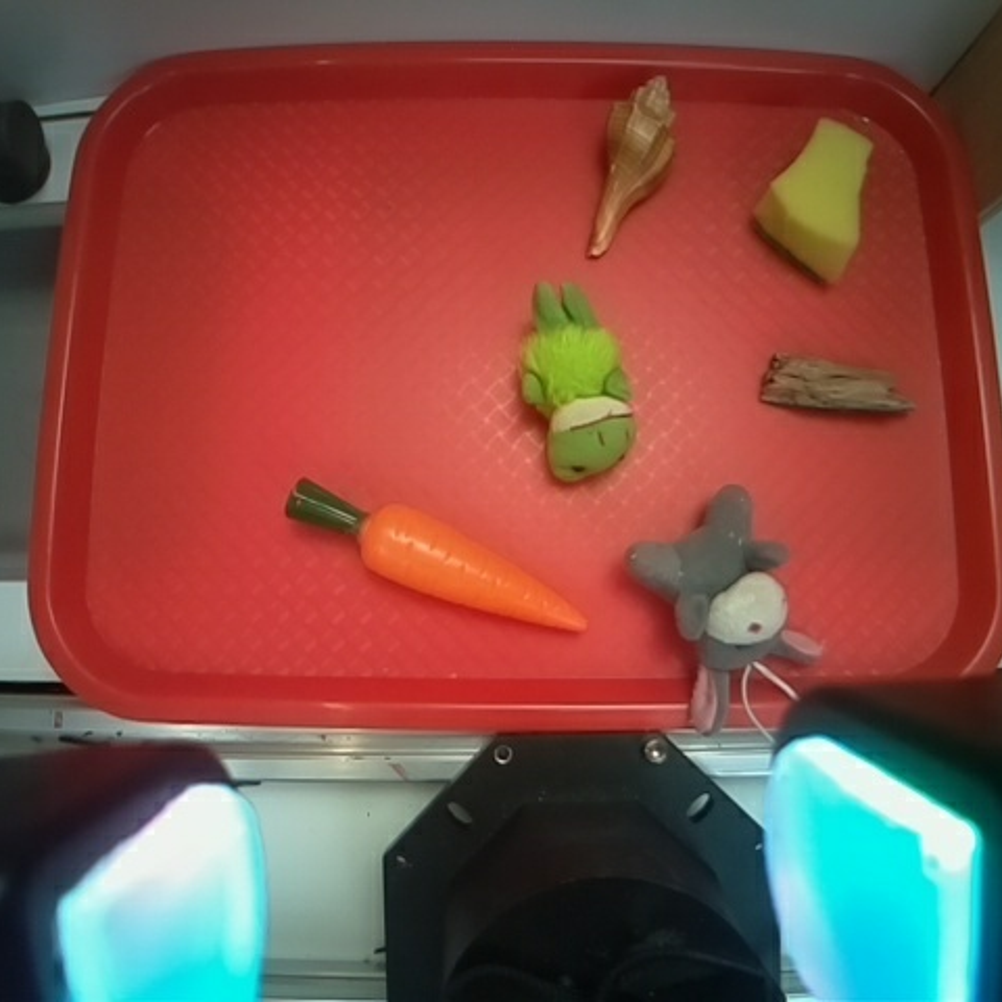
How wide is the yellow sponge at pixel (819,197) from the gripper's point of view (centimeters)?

3.9

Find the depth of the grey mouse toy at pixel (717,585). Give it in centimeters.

25.8

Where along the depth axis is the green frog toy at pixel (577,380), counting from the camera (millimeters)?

269

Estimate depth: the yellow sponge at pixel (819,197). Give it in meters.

0.284

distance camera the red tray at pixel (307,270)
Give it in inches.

11.9

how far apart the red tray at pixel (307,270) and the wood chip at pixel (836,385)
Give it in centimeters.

23.4

